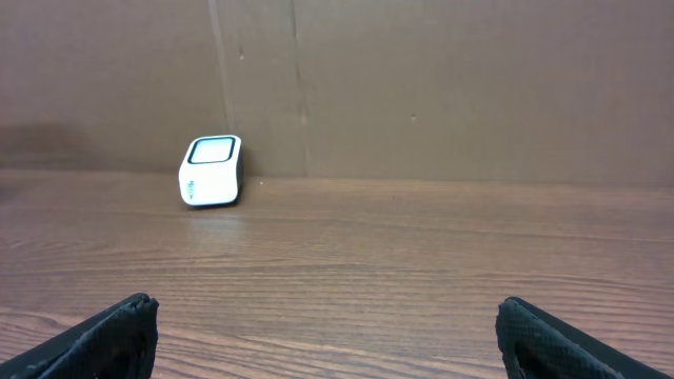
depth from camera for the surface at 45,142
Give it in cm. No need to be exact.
It's 74 centimetres away.
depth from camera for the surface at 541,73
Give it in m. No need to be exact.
0.52 metres, roughly.
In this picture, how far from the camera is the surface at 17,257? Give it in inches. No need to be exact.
I'd estimate 18 inches.
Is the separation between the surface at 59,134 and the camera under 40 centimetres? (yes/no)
no
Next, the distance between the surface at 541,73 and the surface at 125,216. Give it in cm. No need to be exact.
That's roughly 69 centimetres.
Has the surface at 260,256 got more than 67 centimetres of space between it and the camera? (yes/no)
no
